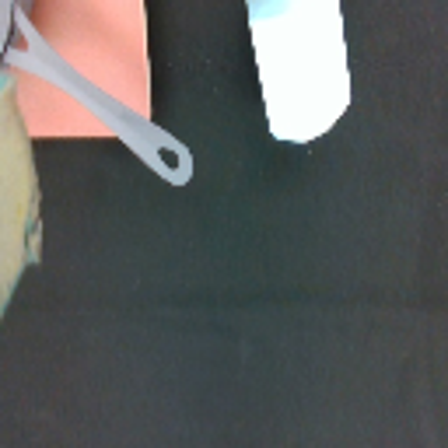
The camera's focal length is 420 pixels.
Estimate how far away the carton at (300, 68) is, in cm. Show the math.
Physical size ≈ 5.1 cm
Endpoints: (260, 74), (343, 62)
Apparent size = sqrt((343 - 260)^2 + (74 - 62)^2) = 84 px
Distance = focal length * physical size / apparent size = 420 * 5.1 / 84 = 25.5 cm
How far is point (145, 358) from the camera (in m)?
0.39
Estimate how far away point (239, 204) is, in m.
0.35
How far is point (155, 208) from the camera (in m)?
0.35
